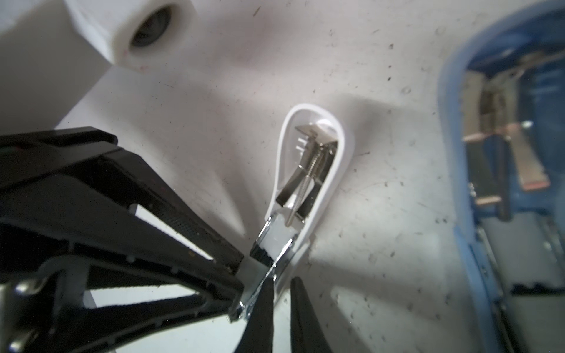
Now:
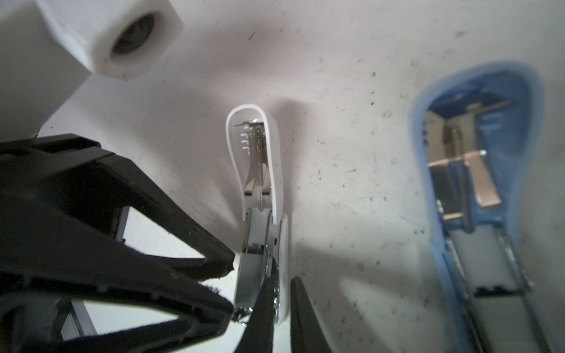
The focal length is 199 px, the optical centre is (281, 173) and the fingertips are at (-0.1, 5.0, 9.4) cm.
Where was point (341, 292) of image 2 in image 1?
[350, 286]
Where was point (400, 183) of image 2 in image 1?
[419, 166]
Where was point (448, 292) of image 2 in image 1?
[475, 288]
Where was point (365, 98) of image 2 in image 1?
[381, 74]
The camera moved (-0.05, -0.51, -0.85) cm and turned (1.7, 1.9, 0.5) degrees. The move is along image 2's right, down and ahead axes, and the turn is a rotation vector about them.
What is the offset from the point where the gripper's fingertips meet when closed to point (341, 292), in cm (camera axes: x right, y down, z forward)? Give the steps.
Same point in image 1: (350, 286)
Lens distortion: small
With the camera's turn undone = (350, 286) rotated by (-1.7, -1.9, -0.5) degrees = (345, 292)
Shift in x = 345 - 341 = 4 px, too small to triangulate
Depth: about 10.1 cm
Right of the camera: about 3.1 cm
Down from the camera: about 5.7 cm
Offset = (right, down, depth) - fingertips = (3.1, 5.7, 10.1) - (-0.1, 5.0, 9.4) = (3.2, 0.7, 0.7) cm
Would closing now pinch that exact spot? maybe
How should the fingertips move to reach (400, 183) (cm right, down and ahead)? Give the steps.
Same point in image 1: (419, 166)
Lens distortion: small, but non-square pixels can throw off triangulation
Depth: about 9.6 cm
Right of the camera = (x - centre x) * depth / focal length = (400 - 281) * 9.6 / 199 = 5.7 cm
Down from the camera = (y - centre y) * depth / focal length = (183 - 173) * 9.6 / 199 = 0.5 cm
Offset = (right, down, depth) - fingertips = (5.7, 0.5, 9.6) - (-0.1, 5.0, 9.4) = (5.8, -4.5, 0.2) cm
Would closing now pinch that exact spot? no
